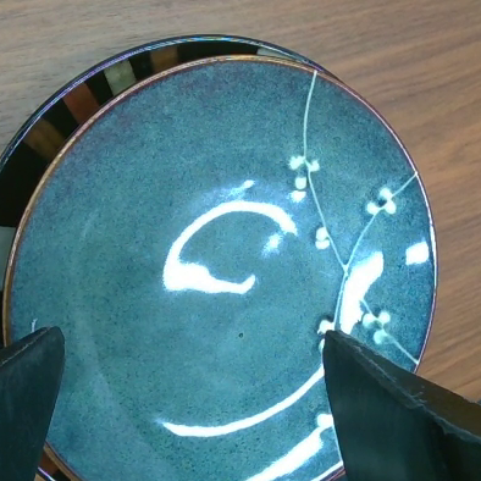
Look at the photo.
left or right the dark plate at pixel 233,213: Right.
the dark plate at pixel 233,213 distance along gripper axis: 8.3 cm.
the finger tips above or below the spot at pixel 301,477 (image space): Above.
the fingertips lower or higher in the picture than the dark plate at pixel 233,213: Lower.
